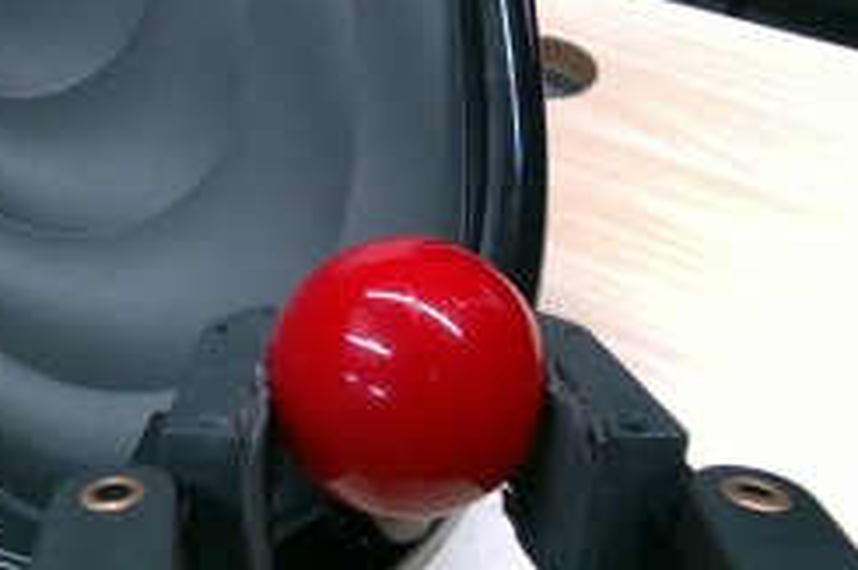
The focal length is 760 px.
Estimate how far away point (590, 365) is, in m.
0.09
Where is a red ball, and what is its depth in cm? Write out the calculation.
Pixel: (404, 351)
Opposite edges: (406, 239), (406, 515)
Size in pixels = 515 - 239 = 276 px
Real size ≈ 3.2 cm
Distance = focal length × real size / size in pixels = 760 × 3.2 / 276 = 8.8 cm
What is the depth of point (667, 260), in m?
0.28
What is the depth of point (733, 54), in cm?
35.7
